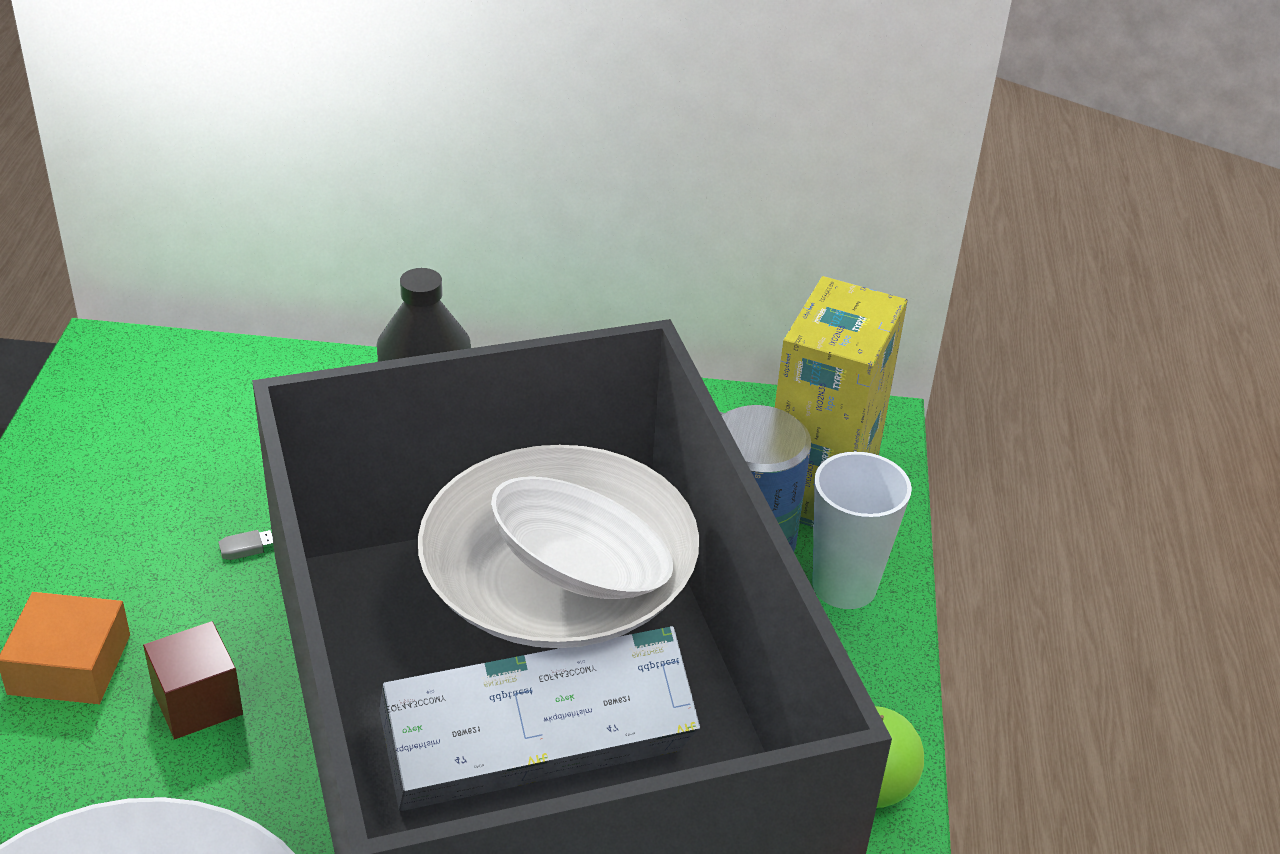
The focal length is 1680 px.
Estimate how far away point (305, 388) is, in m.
1.149
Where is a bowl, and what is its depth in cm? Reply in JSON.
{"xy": [511, 588], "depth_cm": 113.7}
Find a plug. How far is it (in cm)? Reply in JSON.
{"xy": [245, 544], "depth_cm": 124.9}
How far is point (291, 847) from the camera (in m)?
1.059
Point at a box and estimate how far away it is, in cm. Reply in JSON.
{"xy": [64, 648], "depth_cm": 112.8}
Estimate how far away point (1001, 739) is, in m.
2.335
